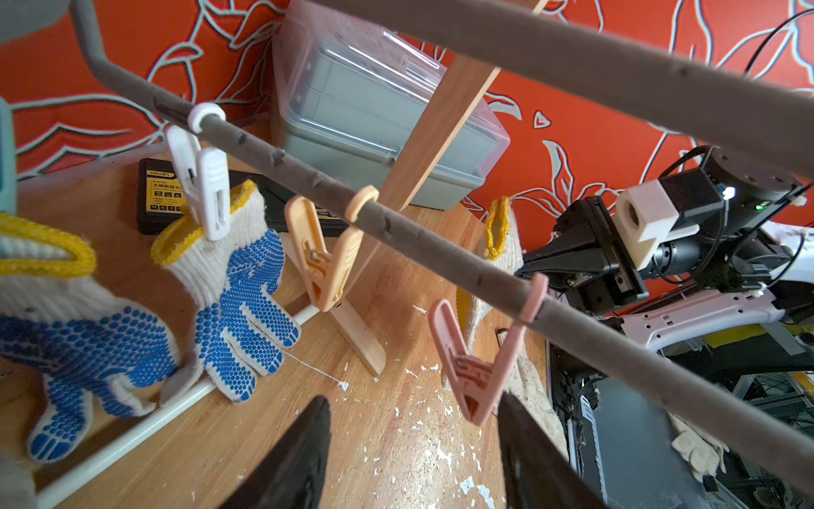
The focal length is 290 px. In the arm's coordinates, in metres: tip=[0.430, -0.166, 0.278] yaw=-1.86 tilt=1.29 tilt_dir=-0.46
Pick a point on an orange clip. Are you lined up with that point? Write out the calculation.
Orange clip: at (323, 264)
Where the gripper would land if it went straight down: (266, 493)
Gap right in the image ≈ -0.037 m (as if seen from straight overhead; perspective puts the point's pixel right of the landing spot)
Gap up in the image ≈ 0.063 m
Image right, in the arm's axes = (cos(yaw), sin(yaw)) = (cos(-1.86), sin(-1.86)) = (-0.285, -0.958)
Image up, in the arm's axes = (-sin(yaw), cos(yaw)) = (0.958, -0.285)
Move = gap right × image right + gap up × image up = -0.037 × (-0.285, -0.958) + 0.063 × (0.958, -0.285) = (0.071, 0.017) m
Goal = tip + move = (0.430, -0.166) + (0.071, 0.017) = (0.501, -0.149) m
Length of the move = √(0.071² + 0.017²) = 0.073 m
Lined up (within 0.02 m)? 0.073 ≥ 0.02, so no
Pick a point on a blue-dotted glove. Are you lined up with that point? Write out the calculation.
Blue-dotted glove: at (238, 300)
Where the gripper would land if it went straight down: (266, 493)
Gap right in the image ≈ -0.078 m
Gap up in the image ≈ 0.110 m
Image right, in the arm's axes = (cos(yaw), sin(yaw)) = (cos(-1.86), sin(-1.86)) = (-0.285, -0.958)
Image up, in the arm's axes = (-sin(yaw), cos(yaw)) = (0.958, -0.285)
Move = gap right × image right + gap up × image up = -0.078 × (-0.285, -0.958) + 0.110 × (0.958, -0.285) = (0.128, 0.043) m
Goal = tip + move = (0.430, -0.166) + (0.128, 0.043) = (0.558, -0.123) m
Length of the move = √(0.128² + 0.043²) = 0.135 m
Lined up (within 0.02 m)? 0.135 ≥ 0.02, so no
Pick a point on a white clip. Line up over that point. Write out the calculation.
White clip: at (204, 194)
Where the gripper would land if it went straight down: (266, 493)
Gap right in the image ≈ -0.098 m
Gap up in the image ≈ 0.085 m
Image right, in the arm's axes = (cos(yaw), sin(yaw)) = (cos(-1.86), sin(-1.86)) = (-0.285, -0.958)
Image up, in the arm's axes = (-sin(yaw), cos(yaw)) = (0.958, -0.285)
Move = gap right × image right + gap up × image up = -0.098 × (-0.285, -0.958) + 0.085 × (0.958, -0.285) = (0.109, 0.070) m
Goal = tip + move = (0.430, -0.166) + (0.109, 0.070) = (0.539, -0.096) m
Length of the move = √(0.109² + 0.070²) = 0.130 m
Lined up to begin with (within 0.02 m)? 0.130 ≥ 0.02, so no
